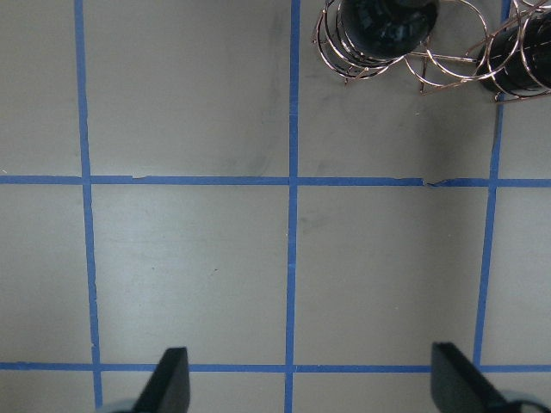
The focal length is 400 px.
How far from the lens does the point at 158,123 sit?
46.0 centimetres

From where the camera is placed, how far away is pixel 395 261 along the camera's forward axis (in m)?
0.486

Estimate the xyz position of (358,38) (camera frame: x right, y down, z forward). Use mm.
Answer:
(58, -125, 299)

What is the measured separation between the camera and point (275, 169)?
469mm

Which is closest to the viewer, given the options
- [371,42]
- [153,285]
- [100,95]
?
[371,42]

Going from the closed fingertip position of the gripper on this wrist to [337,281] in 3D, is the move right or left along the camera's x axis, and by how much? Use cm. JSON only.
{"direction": "right", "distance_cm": 5.8}

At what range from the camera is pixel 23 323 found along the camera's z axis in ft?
1.624

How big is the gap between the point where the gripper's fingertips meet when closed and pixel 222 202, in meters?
0.330

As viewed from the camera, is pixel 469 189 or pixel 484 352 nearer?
pixel 469 189

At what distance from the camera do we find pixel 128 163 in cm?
46.6

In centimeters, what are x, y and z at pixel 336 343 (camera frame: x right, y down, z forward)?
(7.0, 17.6, 50.1)

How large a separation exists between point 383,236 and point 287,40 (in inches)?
10.03

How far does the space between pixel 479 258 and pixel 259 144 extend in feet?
0.987

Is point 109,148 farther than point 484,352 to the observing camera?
No

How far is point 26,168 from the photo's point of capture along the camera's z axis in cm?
46.7

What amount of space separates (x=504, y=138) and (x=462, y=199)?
85 mm

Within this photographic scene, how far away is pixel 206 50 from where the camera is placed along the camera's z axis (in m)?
0.449

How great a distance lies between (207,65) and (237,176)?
0.130 meters

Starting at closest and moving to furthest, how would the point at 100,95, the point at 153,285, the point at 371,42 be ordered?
the point at 371,42
the point at 100,95
the point at 153,285

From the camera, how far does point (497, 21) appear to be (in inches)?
17.53

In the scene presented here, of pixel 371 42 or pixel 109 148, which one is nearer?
pixel 371 42

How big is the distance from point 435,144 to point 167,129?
31.2cm

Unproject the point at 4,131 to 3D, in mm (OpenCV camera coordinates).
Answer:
(-321, -85, 460)

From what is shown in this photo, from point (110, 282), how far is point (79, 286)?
0.039m

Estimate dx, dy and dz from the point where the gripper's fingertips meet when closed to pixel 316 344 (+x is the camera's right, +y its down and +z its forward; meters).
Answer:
(0.034, 0.117, 0.341)

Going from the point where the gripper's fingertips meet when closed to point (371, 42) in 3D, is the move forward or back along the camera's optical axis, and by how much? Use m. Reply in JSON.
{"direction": "forward", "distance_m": 0.136}

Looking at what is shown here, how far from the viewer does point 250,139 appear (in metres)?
0.463
